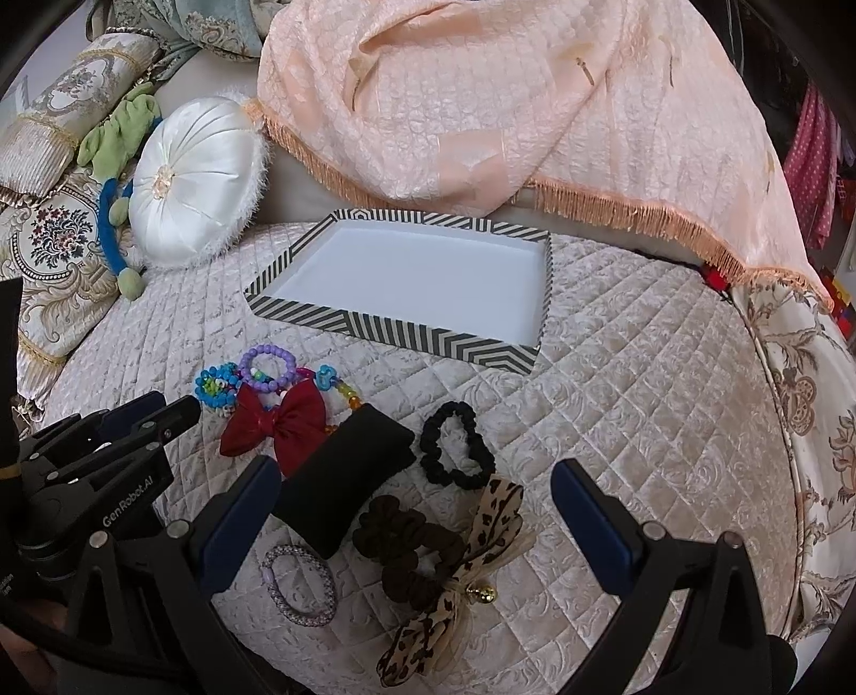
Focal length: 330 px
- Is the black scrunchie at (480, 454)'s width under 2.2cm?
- Nope.
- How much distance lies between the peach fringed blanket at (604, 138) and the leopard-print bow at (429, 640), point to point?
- Around 56.6cm.
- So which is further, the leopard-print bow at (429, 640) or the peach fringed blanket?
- The peach fringed blanket.
